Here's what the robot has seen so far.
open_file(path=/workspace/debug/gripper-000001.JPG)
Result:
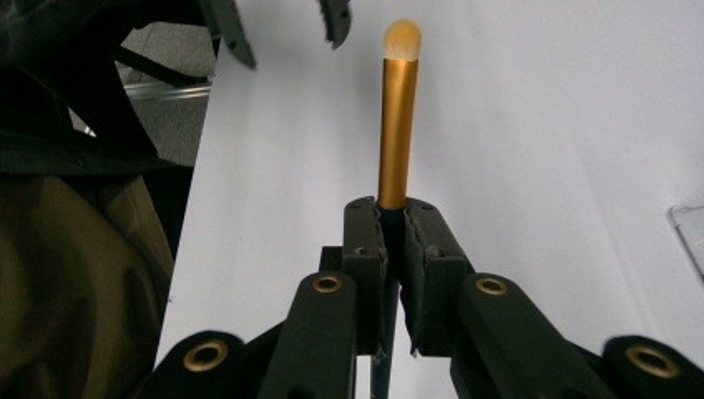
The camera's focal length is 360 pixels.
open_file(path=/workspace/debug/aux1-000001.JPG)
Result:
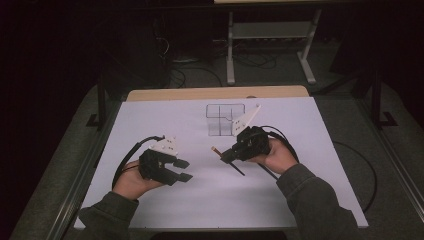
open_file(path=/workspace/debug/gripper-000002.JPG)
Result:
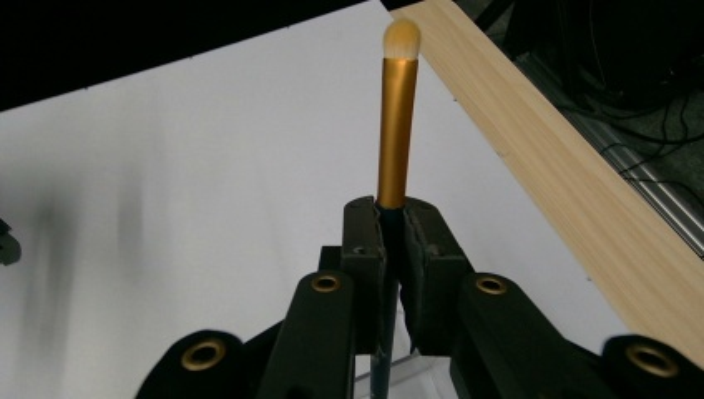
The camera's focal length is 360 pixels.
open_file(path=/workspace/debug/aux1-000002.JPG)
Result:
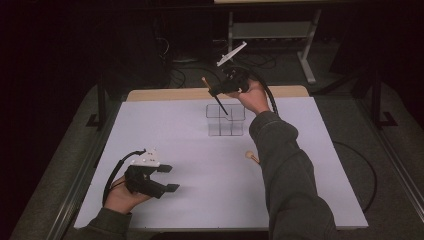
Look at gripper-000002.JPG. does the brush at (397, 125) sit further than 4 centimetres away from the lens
yes
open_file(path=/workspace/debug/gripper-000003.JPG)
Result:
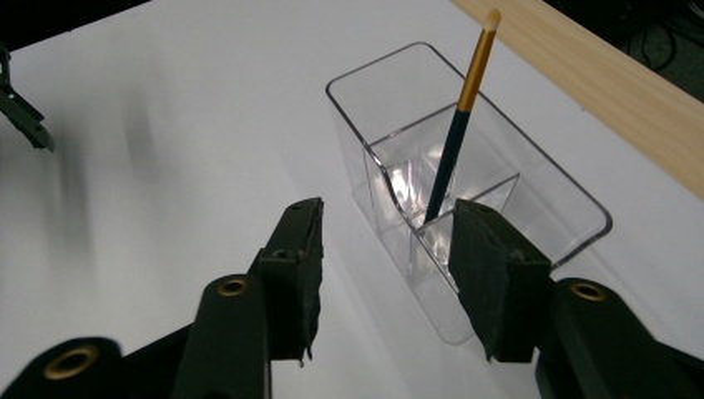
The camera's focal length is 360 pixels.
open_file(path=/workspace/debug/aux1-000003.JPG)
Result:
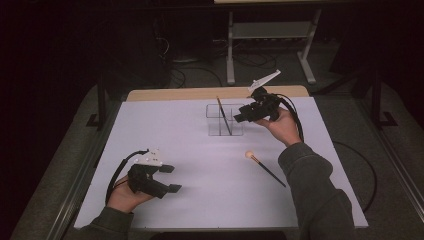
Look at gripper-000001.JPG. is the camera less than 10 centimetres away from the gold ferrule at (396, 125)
yes
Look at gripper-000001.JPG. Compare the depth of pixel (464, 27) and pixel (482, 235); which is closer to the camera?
pixel (482, 235)
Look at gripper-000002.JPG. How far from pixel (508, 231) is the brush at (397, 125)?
23.8 centimetres
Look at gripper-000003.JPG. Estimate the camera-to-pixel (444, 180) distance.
18.8 centimetres
